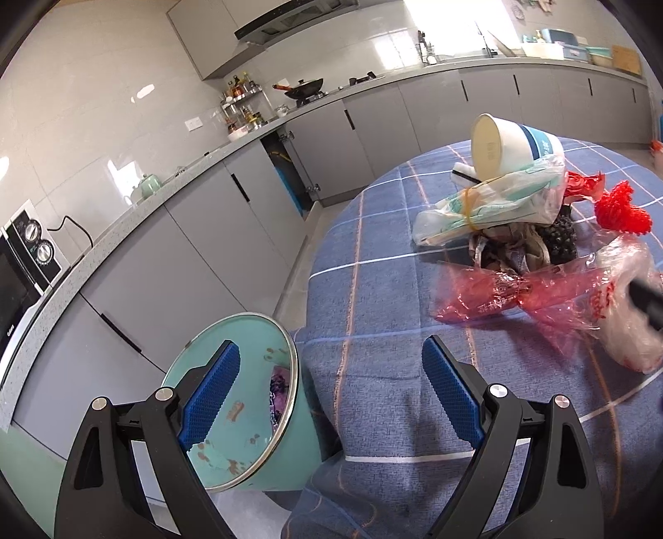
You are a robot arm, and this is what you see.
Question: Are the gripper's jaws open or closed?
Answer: The gripper is open, with its two fingers spread wide apart.

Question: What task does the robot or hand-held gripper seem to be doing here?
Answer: Clearing trash off a table

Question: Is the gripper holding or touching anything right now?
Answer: No, there is nothing between its fingers.

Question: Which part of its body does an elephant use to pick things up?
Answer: Its trunk

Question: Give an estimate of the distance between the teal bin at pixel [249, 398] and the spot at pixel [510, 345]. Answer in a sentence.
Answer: A straight line from the teal bin at pixel [249, 398] to the spot at pixel [510, 345] would be 37.1 cm long.

